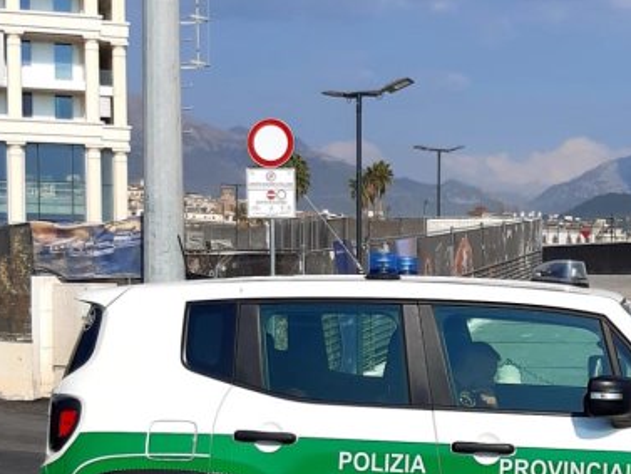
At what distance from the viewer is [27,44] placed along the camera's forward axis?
66446 mm

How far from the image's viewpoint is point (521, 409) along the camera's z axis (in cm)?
536

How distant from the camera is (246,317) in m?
5.73

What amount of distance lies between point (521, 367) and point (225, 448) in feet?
4.44

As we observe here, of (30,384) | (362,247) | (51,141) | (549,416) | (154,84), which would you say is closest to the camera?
(549,416)

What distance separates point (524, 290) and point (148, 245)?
5388 millimetres

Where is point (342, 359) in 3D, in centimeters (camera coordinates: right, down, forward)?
(12, 55, 561)

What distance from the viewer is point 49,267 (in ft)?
57.3

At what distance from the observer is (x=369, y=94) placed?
29839 mm

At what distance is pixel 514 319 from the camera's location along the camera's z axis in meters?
5.52

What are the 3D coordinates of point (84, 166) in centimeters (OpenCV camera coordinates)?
(-1227, -374, 6758)

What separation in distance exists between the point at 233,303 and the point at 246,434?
626mm

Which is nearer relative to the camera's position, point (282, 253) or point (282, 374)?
point (282, 374)

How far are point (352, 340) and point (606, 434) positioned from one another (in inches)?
47.3

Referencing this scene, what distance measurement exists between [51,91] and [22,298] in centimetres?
5096

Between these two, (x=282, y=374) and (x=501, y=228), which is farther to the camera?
(x=501, y=228)

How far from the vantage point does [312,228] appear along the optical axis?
36635mm

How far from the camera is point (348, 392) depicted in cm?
554

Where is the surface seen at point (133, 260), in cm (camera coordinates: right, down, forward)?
(-256, 33, 1781)

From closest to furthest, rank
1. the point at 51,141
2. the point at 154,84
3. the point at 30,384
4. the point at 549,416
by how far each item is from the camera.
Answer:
the point at 549,416, the point at 154,84, the point at 30,384, the point at 51,141

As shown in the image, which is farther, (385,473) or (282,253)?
(282,253)

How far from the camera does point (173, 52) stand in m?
10.6

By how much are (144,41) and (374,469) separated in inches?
242
